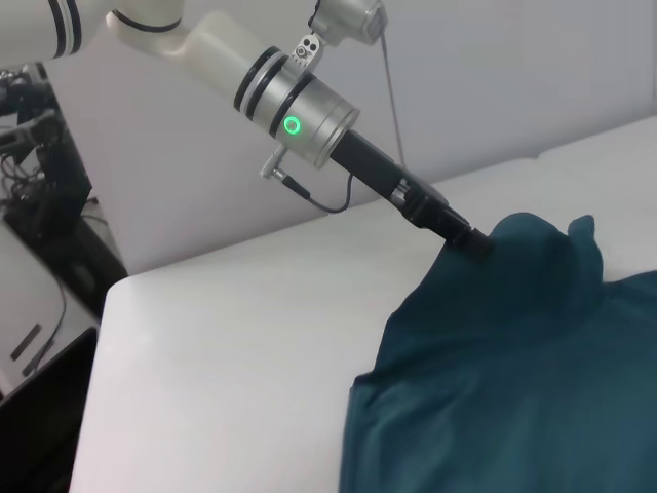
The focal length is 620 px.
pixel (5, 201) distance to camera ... 1.633 m
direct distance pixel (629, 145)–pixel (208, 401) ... 0.634 m
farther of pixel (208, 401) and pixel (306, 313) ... pixel (306, 313)
